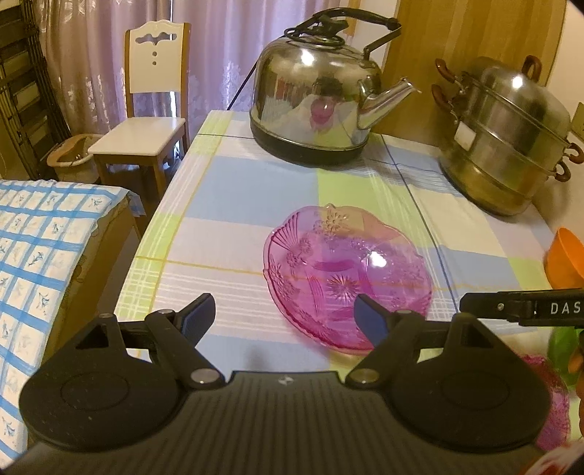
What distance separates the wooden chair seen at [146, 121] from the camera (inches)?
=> 49.6in
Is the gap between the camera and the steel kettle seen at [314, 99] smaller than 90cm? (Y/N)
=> Y
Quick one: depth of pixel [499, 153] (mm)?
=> 365mm
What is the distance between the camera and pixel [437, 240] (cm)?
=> 37.4cm
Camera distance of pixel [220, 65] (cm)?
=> 121.0cm
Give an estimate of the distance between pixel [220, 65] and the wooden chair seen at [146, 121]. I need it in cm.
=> 49.6cm
